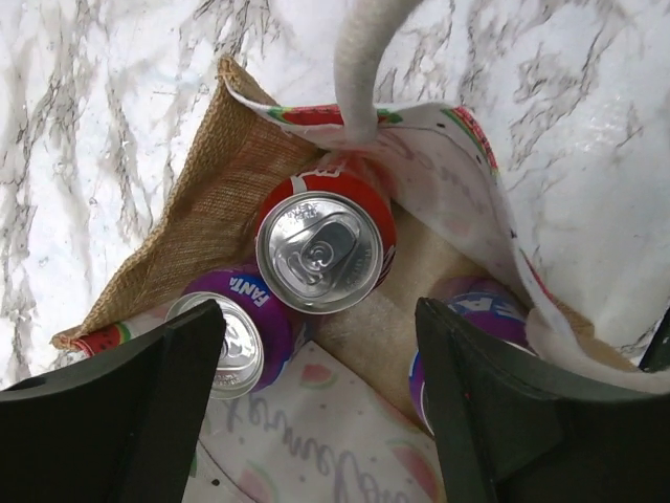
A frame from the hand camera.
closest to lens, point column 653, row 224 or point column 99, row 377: Point column 99, row 377
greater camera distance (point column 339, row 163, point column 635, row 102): Point column 635, row 102
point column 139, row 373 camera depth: 8.7 cm
